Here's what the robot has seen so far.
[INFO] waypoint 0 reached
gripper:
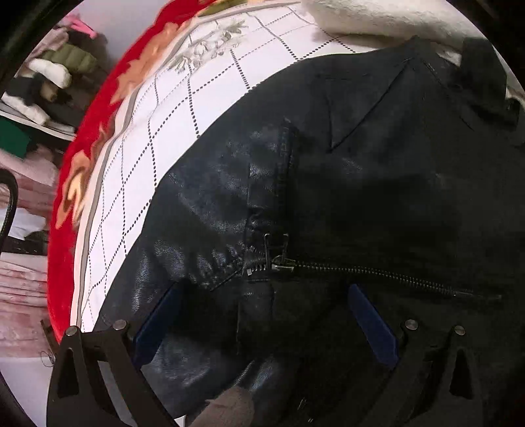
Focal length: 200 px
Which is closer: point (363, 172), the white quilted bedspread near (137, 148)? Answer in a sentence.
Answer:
It looks like point (363, 172) is nearer.
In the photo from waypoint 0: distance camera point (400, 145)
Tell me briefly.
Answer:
Close to 99 millimetres.
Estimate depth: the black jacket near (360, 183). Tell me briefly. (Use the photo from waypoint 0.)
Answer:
Roughly 103 millimetres.
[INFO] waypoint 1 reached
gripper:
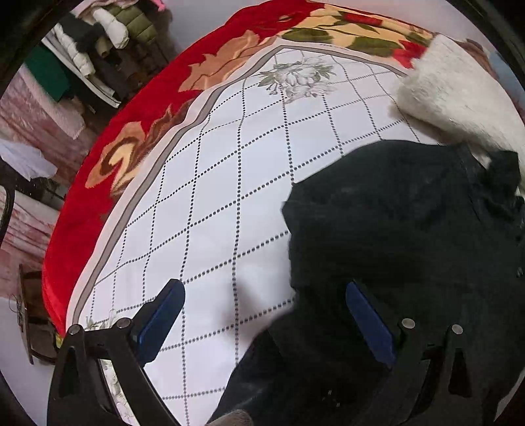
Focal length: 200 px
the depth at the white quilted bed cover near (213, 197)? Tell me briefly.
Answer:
206 millimetres from the camera.
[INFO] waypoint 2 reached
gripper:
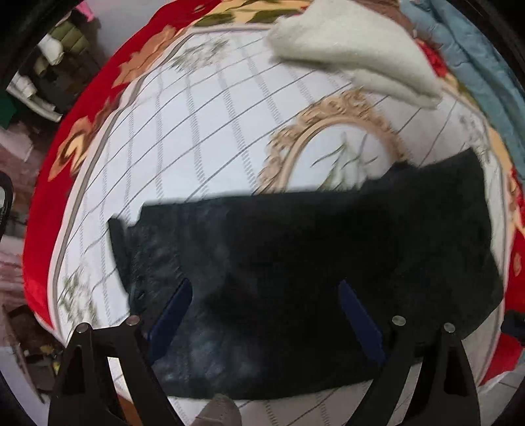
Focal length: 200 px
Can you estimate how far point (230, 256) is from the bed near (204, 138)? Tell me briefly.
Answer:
Around 154 millimetres.
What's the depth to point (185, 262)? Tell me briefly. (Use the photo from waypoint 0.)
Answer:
About 114 millimetres from the camera.
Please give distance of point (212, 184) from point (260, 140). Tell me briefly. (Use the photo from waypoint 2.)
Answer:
76 millimetres
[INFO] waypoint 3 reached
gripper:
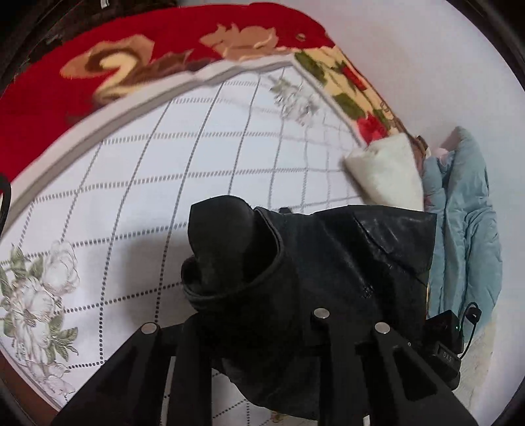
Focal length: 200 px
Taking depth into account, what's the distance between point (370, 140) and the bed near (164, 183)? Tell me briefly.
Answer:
Close to 548 millimetres.
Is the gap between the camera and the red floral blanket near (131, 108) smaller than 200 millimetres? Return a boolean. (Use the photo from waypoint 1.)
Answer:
false
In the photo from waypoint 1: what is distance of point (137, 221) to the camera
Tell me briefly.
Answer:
222 millimetres or so.
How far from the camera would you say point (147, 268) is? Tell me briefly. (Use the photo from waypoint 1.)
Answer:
Approximately 195 millimetres.
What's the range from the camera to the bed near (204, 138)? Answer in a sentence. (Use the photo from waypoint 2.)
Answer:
I'd estimate 229 millimetres.
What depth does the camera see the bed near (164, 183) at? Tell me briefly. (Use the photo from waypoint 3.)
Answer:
183 millimetres, roughly.
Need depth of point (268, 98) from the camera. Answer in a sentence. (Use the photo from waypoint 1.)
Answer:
I'd say 243 millimetres.
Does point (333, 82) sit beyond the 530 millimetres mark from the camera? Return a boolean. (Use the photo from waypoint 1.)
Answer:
false
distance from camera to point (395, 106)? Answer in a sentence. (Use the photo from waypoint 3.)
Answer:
It's 797 millimetres away.
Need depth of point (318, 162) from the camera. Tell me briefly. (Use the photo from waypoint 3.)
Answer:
318 millimetres.
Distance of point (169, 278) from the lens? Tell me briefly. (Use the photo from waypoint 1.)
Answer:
Approximately 186 millimetres.
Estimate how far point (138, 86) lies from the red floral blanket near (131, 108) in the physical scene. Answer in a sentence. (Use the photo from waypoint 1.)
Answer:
That's roughly 1450 millimetres.
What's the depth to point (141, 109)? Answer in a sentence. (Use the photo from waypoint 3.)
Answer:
I'd say 177 millimetres.
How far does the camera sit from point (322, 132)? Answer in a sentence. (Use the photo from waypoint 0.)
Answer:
I'd estimate 111 millimetres.
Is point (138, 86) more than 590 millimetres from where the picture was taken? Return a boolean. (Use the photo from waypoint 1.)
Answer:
true
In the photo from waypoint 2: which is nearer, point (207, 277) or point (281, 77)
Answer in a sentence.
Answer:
That would be point (207, 277).
